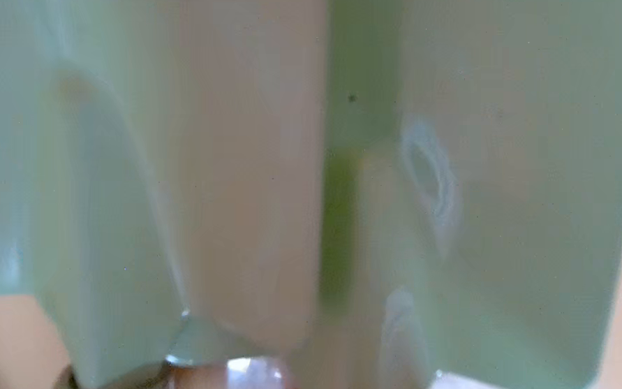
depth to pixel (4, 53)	7.1 centimetres.
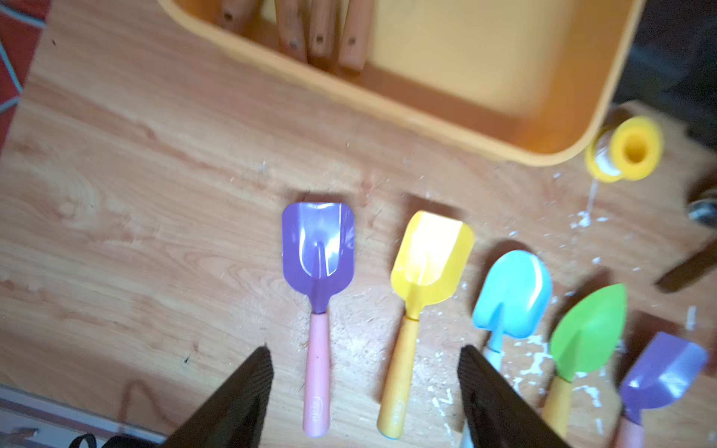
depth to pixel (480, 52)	25.1 centimetres.
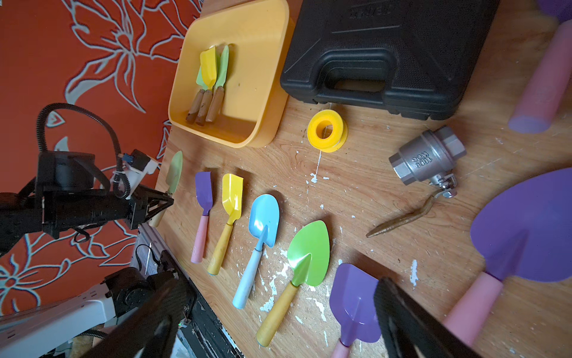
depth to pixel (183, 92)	55.3 centimetres.
